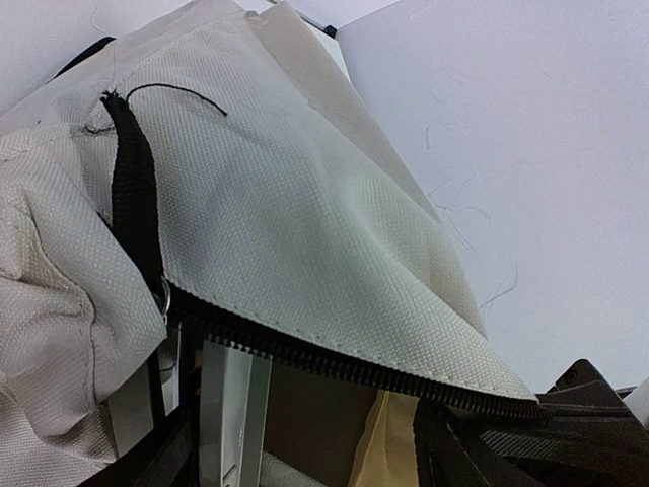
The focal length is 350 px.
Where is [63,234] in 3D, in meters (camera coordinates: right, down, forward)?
(-0.057, -0.001, 0.063)

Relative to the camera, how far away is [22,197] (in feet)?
0.204

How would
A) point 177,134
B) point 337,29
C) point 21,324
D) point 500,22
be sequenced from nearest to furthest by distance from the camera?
point 21,324 < point 177,134 < point 500,22 < point 337,29

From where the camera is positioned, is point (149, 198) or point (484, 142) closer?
point (149, 198)

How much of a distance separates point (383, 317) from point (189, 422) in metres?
0.057

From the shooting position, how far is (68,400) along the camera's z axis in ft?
0.226

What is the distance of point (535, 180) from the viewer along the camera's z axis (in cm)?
53.1

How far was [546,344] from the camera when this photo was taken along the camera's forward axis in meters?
0.555

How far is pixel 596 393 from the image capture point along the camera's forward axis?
9.2 centimetres

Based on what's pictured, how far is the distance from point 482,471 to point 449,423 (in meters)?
0.020

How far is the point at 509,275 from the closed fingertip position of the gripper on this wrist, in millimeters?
611

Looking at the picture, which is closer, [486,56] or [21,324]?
[21,324]

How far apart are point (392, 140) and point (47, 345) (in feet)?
2.213

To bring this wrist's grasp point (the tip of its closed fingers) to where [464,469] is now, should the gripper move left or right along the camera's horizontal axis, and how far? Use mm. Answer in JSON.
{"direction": "right", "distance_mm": 33}

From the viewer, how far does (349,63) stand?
0.679 m

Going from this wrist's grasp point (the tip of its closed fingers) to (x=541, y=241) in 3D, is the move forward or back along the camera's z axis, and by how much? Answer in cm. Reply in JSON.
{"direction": "forward", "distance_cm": 44.8}

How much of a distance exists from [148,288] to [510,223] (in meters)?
0.640

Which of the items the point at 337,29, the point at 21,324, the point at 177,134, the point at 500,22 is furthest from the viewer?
the point at 337,29

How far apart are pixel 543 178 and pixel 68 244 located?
66.2cm

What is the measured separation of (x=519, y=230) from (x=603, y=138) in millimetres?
240

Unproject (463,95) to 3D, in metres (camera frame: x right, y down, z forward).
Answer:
(0.279, -0.266, 0.573)

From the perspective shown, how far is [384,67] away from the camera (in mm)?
642

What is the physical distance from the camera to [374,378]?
64mm

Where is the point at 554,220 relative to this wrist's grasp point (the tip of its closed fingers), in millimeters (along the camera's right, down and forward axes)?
(432, -82, 430)

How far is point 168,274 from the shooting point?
72 millimetres

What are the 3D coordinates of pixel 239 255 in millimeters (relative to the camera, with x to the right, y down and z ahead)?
(-17, 4, 76)

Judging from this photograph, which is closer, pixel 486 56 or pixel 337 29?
pixel 486 56
